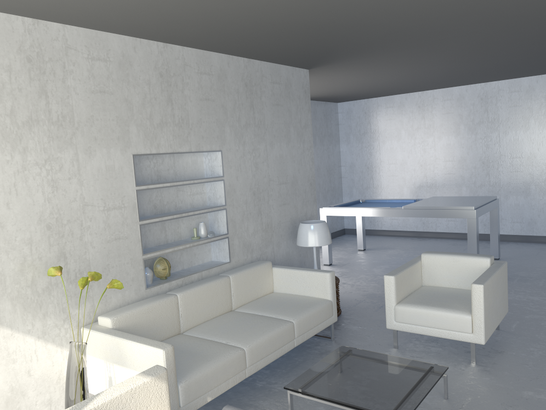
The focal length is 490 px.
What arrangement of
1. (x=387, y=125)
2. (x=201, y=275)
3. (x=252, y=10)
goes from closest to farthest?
(x=252, y=10) < (x=201, y=275) < (x=387, y=125)

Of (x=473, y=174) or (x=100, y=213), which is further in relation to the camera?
(x=473, y=174)

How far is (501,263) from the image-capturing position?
13.1ft

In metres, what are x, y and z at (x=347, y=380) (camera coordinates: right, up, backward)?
(0.46, -1.08, -3.00)

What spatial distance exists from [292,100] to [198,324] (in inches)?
100

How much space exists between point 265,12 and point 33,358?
8.37 feet

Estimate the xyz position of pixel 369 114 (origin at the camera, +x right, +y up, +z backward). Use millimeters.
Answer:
(1748, 1634, -8782)

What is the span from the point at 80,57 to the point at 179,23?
0.67 m

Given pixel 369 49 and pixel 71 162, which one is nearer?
pixel 71 162

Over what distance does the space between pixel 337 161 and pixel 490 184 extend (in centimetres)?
271

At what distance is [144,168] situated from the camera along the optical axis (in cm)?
381

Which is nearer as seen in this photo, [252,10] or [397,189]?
[252,10]

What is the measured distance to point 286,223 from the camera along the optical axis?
16.4 ft

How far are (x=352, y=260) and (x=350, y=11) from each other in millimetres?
4470

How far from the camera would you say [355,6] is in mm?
3089

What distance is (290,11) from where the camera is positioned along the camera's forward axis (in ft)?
10.2

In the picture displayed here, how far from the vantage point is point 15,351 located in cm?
281

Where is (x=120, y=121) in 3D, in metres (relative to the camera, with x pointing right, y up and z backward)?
(-1.06, 0.58, -3.38)

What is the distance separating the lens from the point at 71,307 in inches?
122

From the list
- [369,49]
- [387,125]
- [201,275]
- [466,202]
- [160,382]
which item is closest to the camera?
[160,382]

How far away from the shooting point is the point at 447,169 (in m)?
8.08

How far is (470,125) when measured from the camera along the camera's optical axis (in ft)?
25.5

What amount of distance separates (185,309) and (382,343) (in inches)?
64.9
